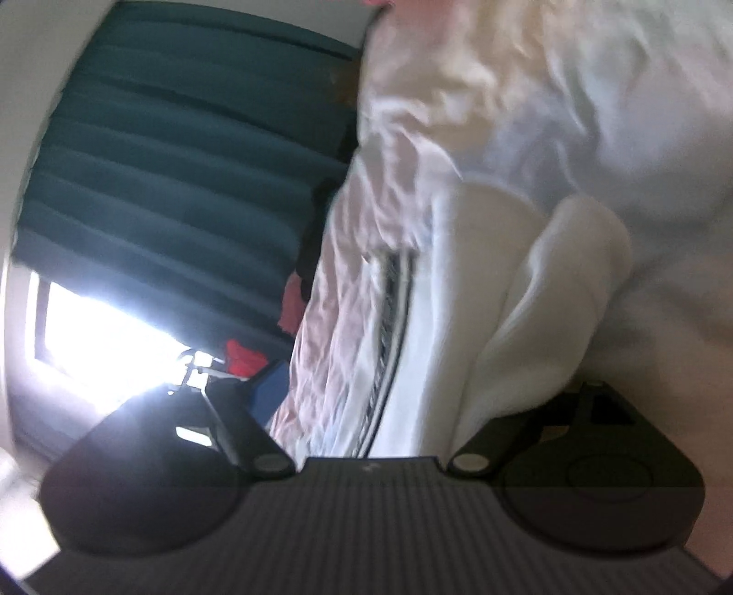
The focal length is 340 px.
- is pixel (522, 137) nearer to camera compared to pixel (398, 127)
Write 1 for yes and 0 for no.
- 1
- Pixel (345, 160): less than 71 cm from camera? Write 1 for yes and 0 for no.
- 0
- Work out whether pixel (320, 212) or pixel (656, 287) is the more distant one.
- pixel (320, 212)
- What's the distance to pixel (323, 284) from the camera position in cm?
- 58.6 cm
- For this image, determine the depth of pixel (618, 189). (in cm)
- 13.4 cm
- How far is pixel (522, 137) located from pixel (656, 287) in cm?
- 16.8 cm
